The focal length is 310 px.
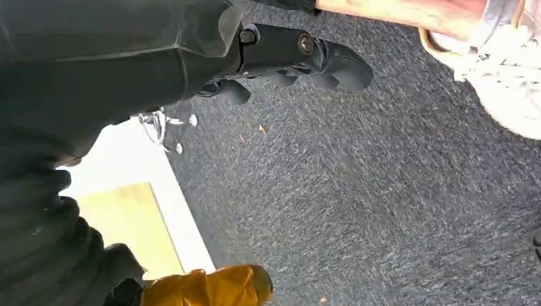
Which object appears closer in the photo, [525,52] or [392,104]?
[525,52]

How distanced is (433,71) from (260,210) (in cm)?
54.1

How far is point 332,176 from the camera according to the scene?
0.629 metres

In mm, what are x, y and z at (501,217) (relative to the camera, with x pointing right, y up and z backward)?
(322, -90, -409)

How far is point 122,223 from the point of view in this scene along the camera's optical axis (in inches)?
41.64

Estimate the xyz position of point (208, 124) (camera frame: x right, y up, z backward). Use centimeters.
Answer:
(-19.2, 9.0, -98.4)

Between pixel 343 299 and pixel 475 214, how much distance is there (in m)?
0.343

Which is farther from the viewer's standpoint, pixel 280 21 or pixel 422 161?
pixel 280 21

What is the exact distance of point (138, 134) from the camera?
1198 millimetres

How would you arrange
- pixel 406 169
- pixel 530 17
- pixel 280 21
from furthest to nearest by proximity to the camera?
pixel 280 21
pixel 406 169
pixel 530 17

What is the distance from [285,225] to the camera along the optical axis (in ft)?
2.500

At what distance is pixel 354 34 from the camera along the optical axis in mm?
551

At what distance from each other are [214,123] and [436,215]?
2.216ft

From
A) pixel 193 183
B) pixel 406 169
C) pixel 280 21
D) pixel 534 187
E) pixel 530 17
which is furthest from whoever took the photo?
pixel 193 183

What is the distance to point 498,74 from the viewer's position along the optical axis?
301 mm

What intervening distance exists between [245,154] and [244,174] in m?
0.059

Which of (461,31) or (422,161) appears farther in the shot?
(422,161)

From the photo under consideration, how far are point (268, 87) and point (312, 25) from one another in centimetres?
18.2

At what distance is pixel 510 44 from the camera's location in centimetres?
27.2

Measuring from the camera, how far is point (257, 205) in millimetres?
841

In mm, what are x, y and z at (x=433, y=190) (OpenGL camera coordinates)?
(259, -60, -475)

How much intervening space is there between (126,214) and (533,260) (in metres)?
1.089

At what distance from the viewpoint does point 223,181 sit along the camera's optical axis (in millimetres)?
955
